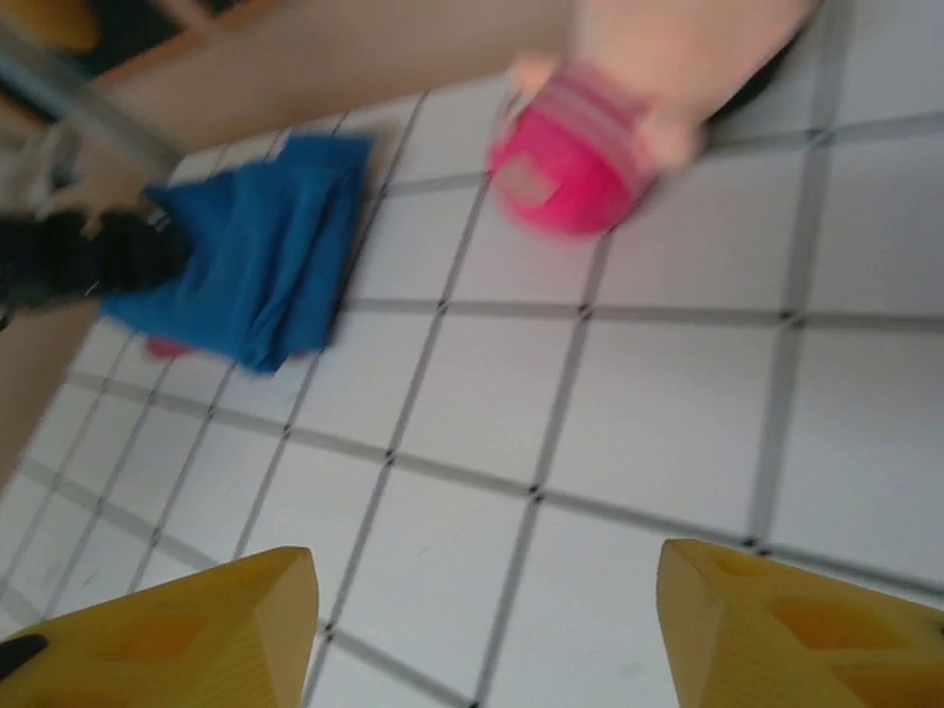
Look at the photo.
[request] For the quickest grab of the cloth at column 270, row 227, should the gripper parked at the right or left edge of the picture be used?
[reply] left
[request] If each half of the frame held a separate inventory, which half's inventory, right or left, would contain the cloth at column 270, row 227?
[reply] left
